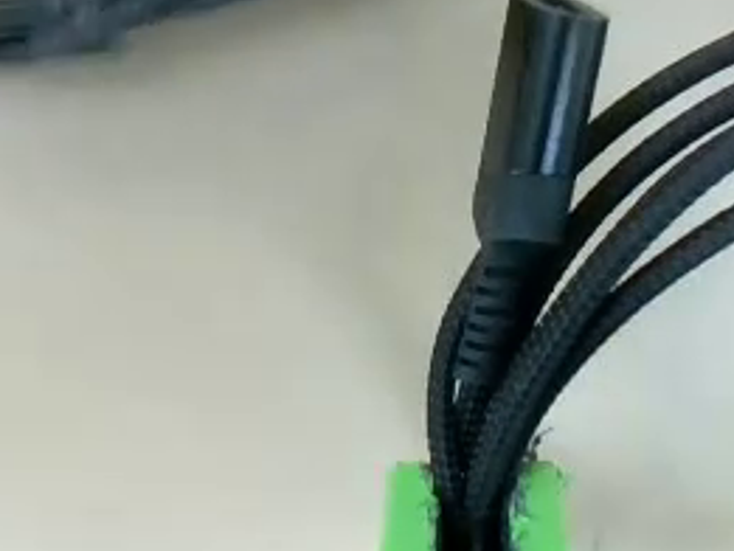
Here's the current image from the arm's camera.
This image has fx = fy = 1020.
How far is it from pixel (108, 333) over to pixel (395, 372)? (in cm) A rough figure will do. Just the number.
7
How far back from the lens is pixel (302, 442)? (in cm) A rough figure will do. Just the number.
24
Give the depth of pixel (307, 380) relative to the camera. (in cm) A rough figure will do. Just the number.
23
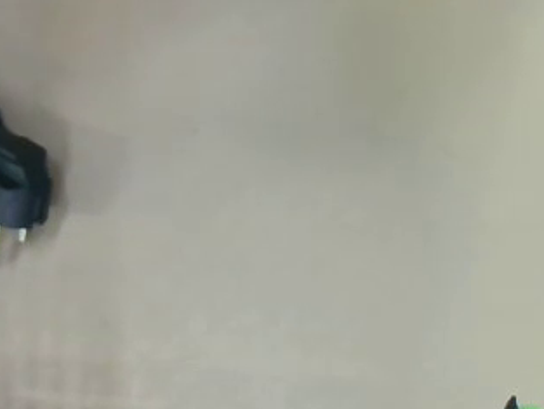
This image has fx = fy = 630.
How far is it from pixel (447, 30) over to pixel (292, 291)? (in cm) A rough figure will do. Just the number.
15
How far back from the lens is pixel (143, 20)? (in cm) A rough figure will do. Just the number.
31
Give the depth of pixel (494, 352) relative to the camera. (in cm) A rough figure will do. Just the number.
29
